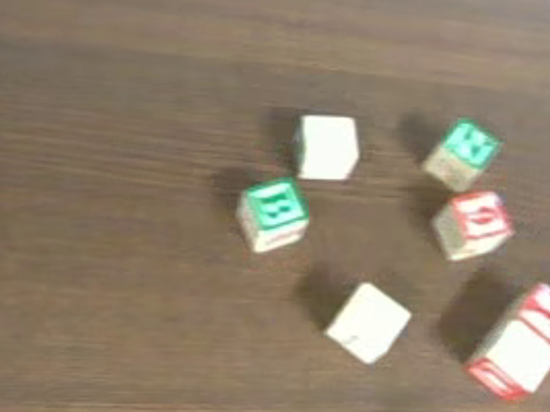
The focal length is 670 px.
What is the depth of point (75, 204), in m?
0.41
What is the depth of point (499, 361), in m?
0.38
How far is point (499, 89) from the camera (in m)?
0.50
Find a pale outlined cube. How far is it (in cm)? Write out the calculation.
Pixel: (272, 207)
Edge pixels: (263, 184), (283, 245)
Apparent span = √((283 − 263)² + (245 − 184)²) = 64 px
Real span ≈ 3.9 cm
Depth = focal length × real span ÷ apparent span = 670 × 3.9 ÷ 64 = 40.8 cm
